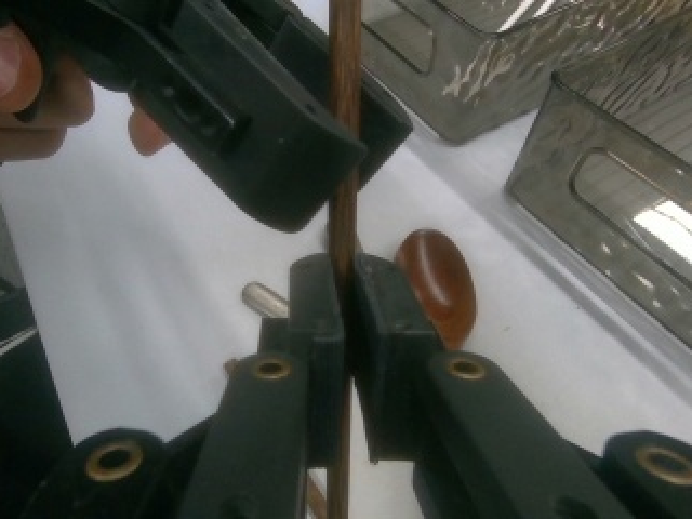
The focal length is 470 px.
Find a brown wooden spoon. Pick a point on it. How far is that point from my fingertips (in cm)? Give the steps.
Where the fingertips would meet: at (337, 287), depth ≈ 11.2 cm
Brown wooden spoon: at (433, 264), depth ≈ 22.8 cm
Ahead = object depth − fingertip depth = 22.8 − 11.2 = 11.6 cm
Right of the fingertips ≈ 5.6 cm
Down from the fingertips ≈ -0.4 cm
Straight-line distance = √(ahead² + right² + down²) = √(11.6² + 5.6² + (-0.4)²) = 12.9 cm
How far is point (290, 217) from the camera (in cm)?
8.8
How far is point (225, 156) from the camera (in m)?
0.085
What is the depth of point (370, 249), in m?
0.258
